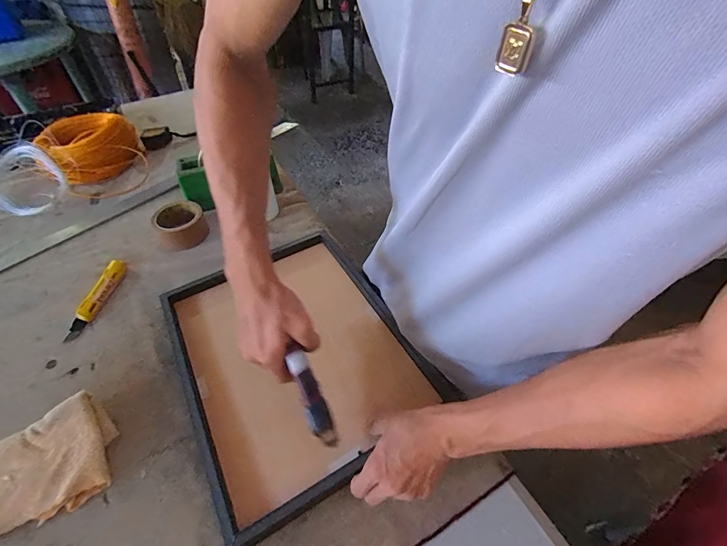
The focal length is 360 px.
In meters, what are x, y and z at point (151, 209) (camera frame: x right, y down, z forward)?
(-0.479, -0.142, 0.786)

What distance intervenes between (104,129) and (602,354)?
3.580 feet

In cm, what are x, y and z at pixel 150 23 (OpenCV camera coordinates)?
(-119.5, -139.6, 196.3)

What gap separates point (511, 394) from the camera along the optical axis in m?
0.317

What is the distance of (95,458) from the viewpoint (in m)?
0.422

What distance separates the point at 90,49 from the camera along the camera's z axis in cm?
201.6

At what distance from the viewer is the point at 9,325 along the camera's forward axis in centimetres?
58.2

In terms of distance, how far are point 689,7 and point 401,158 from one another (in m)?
0.190

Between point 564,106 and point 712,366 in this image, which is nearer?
point 564,106

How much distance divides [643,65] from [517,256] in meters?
0.120

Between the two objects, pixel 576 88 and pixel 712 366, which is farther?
pixel 712 366

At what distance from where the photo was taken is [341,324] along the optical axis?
1.868 feet

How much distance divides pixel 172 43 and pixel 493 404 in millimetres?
2722

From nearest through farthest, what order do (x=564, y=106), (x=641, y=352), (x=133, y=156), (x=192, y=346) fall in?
(x=564, y=106) → (x=641, y=352) → (x=192, y=346) → (x=133, y=156)

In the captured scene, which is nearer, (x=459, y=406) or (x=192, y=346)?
(x=459, y=406)

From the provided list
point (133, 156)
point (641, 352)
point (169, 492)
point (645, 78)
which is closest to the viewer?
point (645, 78)

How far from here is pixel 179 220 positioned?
0.685 m

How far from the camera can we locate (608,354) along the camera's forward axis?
0.901 feet

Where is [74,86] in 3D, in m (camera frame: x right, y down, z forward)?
(-1.631, -1.054, 1.962)

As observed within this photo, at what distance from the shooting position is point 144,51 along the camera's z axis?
80.28 inches

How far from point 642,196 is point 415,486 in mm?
328

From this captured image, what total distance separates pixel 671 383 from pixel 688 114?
0.175 metres

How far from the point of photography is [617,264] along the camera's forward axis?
7.16 inches
